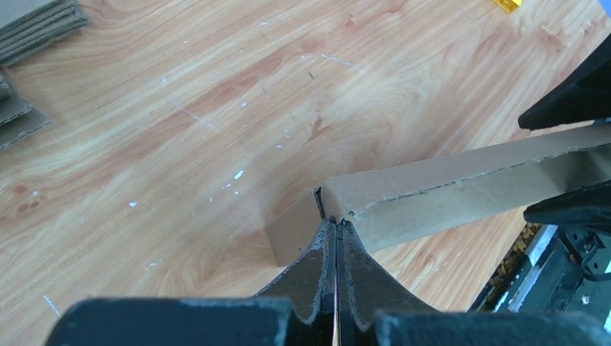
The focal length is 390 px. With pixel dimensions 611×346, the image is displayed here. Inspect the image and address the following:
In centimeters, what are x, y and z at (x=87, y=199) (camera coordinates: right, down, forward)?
(-13.1, 1.6, 24.5)

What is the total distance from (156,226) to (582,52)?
549mm

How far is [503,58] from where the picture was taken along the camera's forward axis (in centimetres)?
41.7

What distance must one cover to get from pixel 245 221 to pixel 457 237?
189 millimetres

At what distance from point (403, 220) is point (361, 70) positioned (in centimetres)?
21.4

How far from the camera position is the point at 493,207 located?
17.5 cm

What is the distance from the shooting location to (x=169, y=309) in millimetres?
35

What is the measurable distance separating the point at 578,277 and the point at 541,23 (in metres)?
0.310

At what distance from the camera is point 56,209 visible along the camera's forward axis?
9.40 inches

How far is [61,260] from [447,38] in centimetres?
38.0

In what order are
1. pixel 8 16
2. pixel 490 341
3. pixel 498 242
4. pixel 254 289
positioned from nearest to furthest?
pixel 490 341 < pixel 8 16 < pixel 254 289 < pixel 498 242

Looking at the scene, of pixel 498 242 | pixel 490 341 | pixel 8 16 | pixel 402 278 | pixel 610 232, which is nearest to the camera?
pixel 490 341

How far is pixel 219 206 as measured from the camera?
0.271 metres

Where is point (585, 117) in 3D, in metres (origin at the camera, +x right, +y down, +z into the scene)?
(0.166, -0.033, 0.215)

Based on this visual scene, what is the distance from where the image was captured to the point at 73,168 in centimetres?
24.7

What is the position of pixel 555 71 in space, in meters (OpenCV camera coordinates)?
(0.306, -0.125, 0.448)

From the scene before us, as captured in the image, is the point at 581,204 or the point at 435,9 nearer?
the point at 581,204

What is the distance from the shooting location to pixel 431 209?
164 millimetres

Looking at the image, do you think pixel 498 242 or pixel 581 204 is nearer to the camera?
pixel 581 204

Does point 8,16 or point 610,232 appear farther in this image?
point 8,16

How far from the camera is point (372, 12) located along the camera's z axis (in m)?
0.364

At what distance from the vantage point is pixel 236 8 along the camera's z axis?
1.031 feet
